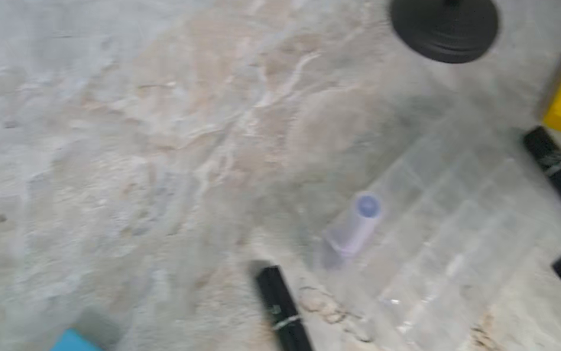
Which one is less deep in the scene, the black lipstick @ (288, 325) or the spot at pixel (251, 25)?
The black lipstick @ (288, 325).

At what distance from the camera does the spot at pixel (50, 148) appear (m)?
Approximately 0.324 m.

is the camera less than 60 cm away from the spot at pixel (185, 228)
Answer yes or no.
Yes.

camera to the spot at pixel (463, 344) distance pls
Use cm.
Approximately 27.9 cm.

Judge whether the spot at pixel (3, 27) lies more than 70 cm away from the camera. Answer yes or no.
No.

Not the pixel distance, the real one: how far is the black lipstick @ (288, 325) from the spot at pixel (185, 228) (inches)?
Approximately 4.1 in.

